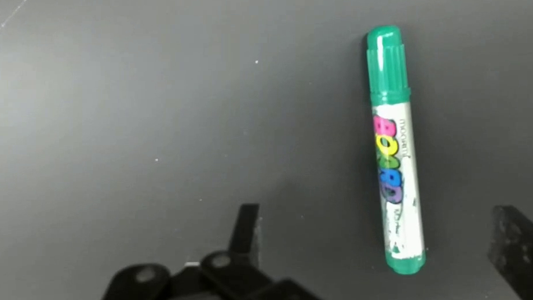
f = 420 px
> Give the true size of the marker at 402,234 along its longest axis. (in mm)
About 118 mm
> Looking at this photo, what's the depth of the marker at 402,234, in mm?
About 206 mm
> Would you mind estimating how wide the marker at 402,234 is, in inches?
About 0.7 in
